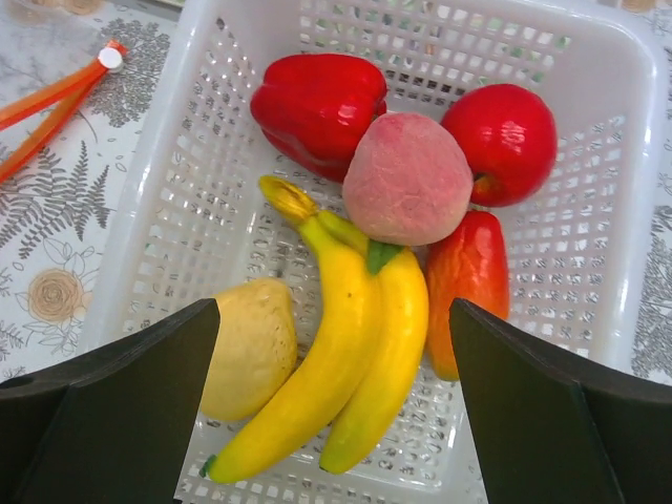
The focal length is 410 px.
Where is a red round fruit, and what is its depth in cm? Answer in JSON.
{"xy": [502, 126], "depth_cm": 24.3}
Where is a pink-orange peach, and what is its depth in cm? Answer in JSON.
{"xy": [410, 179], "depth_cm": 21.5}
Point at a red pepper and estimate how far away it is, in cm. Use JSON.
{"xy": [316, 104], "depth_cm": 25.5}
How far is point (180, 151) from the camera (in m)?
0.22
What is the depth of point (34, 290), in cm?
30.4
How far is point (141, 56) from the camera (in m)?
0.33
